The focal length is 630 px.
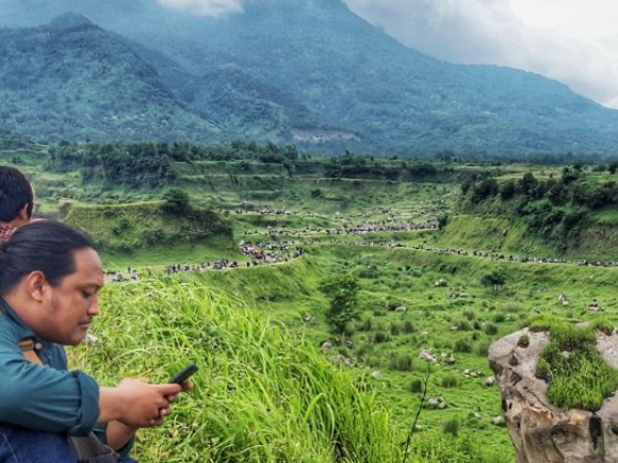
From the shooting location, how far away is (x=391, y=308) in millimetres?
39368

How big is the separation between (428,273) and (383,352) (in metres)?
24.4

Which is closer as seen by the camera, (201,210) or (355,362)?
(355,362)

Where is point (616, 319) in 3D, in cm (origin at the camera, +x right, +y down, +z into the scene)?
(1733, 497, 3364)

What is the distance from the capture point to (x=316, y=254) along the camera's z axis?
54542 millimetres

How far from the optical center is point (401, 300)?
135ft

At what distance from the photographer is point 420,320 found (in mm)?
35831

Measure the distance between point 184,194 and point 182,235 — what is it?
3827 millimetres

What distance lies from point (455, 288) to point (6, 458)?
46336 millimetres

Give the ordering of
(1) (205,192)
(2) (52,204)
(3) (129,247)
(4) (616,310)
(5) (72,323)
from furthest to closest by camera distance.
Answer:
(1) (205,192) > (2) (52,204) > (3) (129,247) > (4) (616,310) > (5) (72,323)

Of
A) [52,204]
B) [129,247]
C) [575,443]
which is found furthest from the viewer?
[52,204]

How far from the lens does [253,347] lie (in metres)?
4.30

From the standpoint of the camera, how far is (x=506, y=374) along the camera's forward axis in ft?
41.6

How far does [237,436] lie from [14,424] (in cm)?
152

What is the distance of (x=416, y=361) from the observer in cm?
2719

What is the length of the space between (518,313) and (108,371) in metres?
36.4

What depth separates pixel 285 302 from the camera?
3830cm

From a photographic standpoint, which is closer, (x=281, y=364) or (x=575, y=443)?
(x=281, y=364)

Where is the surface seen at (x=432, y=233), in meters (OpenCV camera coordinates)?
(12.92, 0.26, 64.97)

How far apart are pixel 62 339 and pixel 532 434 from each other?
1164cm

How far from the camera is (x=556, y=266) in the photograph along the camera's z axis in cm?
4603

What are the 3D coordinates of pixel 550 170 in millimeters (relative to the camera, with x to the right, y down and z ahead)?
(29428, -7402, 74577)

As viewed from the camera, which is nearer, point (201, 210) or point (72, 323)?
point (72, 323)
